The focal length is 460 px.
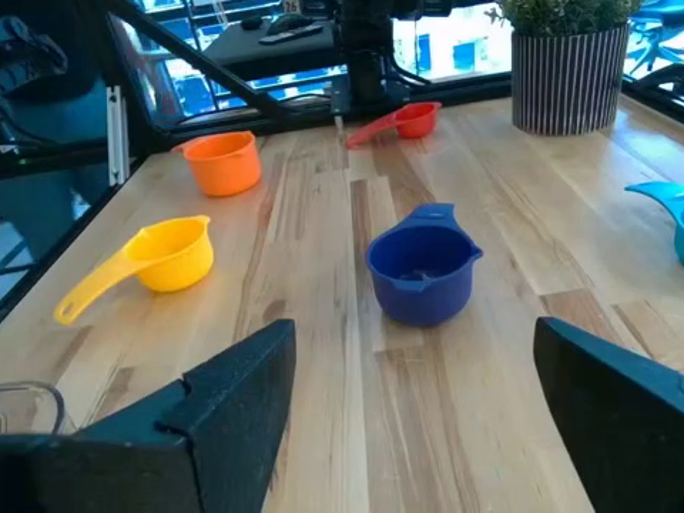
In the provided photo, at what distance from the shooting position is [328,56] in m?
1.052

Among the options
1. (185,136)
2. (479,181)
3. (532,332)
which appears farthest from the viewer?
(185,136)

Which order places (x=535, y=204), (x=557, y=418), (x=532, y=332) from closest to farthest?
(x=557, y=418) < (x=532, y=332) < (x=535, y=204)

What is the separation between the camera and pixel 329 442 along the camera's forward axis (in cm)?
26.3

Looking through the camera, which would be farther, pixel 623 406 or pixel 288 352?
pixel 288 352

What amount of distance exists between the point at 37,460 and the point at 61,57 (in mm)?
893

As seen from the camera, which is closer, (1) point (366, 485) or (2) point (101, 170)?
(1) point (366, 485)

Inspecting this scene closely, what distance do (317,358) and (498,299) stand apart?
0.454 ft

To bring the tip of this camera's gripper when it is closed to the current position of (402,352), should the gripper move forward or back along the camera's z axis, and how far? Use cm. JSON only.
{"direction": "forward", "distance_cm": 20.1}

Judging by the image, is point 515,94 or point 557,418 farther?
point 515,94

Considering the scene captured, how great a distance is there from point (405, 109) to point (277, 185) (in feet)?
0.729

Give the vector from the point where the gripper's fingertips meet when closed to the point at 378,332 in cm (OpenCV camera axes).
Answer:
(0.8, 3.5, 22.1)

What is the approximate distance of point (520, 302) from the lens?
12.90 inches

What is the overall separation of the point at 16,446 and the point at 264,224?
466 mm

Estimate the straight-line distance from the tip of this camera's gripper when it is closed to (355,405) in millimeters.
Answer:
188

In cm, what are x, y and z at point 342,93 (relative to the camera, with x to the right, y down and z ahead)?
(0.2, -26.9, 76.5)

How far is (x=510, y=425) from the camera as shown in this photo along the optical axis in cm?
24.9

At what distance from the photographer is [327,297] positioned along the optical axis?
374 mm

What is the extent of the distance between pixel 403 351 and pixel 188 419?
259 mm

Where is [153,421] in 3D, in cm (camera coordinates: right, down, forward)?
(-2.5, 2.2, 6.2)

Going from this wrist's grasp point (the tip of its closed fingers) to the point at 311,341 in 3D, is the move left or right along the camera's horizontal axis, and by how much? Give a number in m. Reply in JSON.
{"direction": "left", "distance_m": 0.040}

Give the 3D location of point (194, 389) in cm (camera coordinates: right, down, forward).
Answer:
(-2.2, 2.0, 7.0)

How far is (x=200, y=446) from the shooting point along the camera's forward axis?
0.061 m

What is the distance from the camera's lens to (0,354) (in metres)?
0.391

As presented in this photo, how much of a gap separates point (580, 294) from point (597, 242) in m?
0.071

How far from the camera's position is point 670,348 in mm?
268

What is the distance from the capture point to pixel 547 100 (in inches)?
21.22
